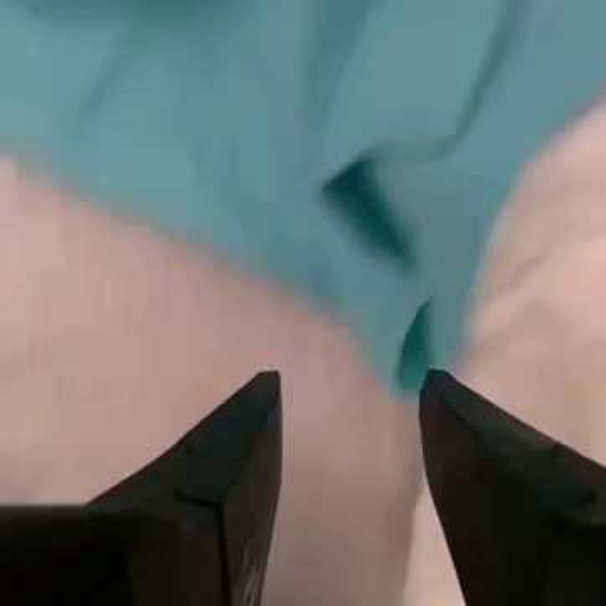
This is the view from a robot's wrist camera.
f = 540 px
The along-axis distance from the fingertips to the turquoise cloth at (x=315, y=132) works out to 9.3 cm.
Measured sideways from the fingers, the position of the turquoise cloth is 0.5 cm to the left.
